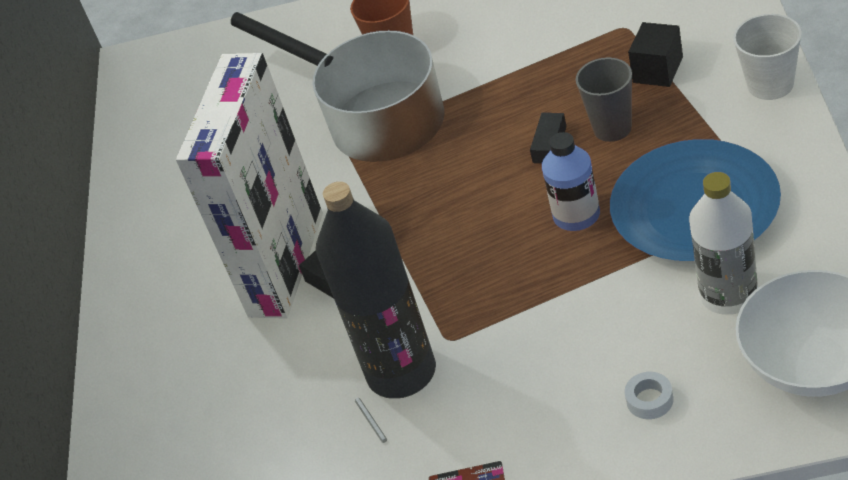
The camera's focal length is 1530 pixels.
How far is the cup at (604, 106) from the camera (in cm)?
203.4
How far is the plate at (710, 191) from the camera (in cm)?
193.6
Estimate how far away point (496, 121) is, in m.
2.133
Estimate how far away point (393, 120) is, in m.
2.075
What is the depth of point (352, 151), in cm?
213.2
